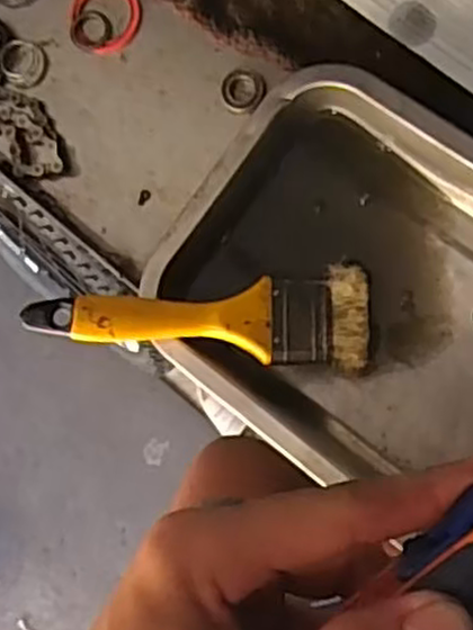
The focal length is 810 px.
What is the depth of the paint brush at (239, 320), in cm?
43.7
